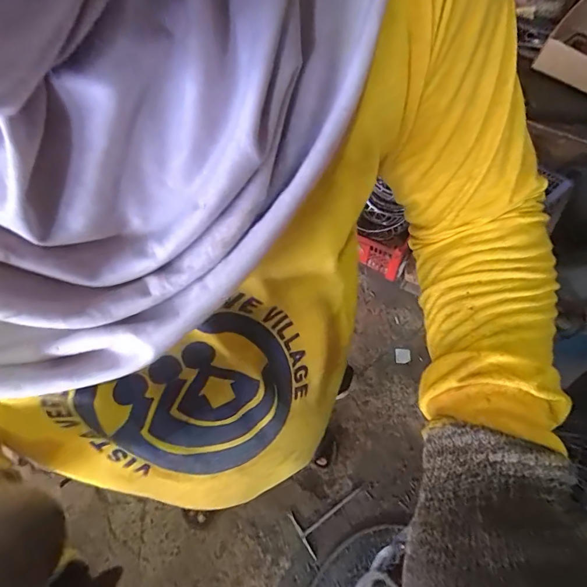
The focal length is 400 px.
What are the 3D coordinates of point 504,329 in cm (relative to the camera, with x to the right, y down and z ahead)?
(12.8, 2.2, 24.2)

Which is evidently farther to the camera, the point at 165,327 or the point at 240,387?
the point at 240,387

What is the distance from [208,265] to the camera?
164mm

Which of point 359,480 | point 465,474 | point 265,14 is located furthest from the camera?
point 359,480

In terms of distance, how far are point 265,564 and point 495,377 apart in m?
1.135

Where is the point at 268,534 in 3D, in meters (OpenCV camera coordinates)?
(-0.070, 0.685, 1.128)

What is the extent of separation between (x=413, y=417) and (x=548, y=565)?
1.184m

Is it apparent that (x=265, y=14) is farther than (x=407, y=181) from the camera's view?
No

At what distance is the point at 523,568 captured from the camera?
0.545 ft

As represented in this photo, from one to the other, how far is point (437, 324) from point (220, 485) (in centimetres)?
20.9

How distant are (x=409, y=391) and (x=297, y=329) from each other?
1.142 meters

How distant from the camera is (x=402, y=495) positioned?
3.837ft

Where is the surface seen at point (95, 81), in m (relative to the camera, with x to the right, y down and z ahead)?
(-0.067, -0.071, 0.133)

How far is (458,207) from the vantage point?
264mm

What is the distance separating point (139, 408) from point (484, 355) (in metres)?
0.207

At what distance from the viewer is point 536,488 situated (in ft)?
0.633

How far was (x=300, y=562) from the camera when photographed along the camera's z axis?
109.0cm

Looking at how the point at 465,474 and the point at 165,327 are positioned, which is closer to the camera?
the point at 165,327

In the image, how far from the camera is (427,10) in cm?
17.3

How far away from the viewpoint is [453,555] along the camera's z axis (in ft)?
0.575

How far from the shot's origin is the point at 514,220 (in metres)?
0.268

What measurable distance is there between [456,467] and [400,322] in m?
1.265

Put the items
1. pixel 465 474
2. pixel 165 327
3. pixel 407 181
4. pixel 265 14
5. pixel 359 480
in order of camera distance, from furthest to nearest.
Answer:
pixel 359 480 > pixel 407 181 > pixel 465 474 > pixel 165 327 > pixel 265 14
